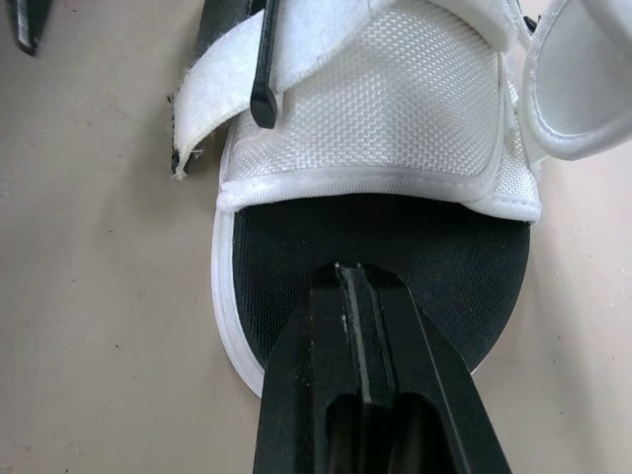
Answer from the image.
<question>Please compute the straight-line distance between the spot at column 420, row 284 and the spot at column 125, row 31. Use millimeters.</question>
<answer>About 122mm</answer>
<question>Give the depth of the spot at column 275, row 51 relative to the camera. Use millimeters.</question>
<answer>About 78mm</answer>
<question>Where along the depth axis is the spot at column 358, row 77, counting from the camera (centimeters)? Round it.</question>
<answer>About 8cm</answer>
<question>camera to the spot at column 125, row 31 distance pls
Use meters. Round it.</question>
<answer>About 0.12m</answer>
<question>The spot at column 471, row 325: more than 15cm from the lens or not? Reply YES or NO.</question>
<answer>NO</answer>
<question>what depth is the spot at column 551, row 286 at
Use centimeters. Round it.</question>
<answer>About 15cm</answer>
